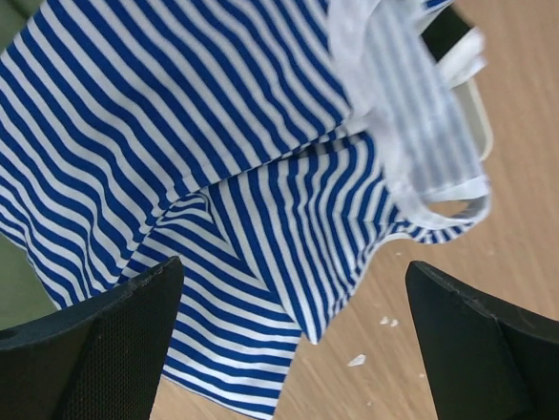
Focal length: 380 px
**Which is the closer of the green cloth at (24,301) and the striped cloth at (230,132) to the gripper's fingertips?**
the striped cloth

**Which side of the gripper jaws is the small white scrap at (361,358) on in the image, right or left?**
right

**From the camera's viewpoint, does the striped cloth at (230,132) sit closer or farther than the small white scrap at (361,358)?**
closer

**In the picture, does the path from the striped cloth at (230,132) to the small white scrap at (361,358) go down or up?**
down

